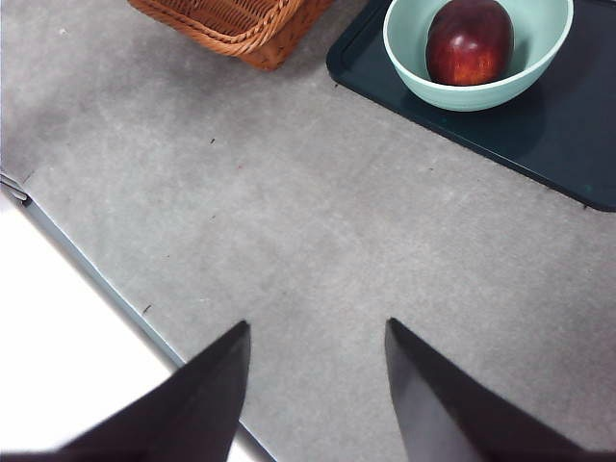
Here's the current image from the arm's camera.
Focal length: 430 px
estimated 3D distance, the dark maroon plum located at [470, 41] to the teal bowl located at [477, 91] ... 4 centimeters.
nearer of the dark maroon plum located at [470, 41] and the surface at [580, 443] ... The surface at [580, 443].
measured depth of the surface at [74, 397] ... 34 centimeters.
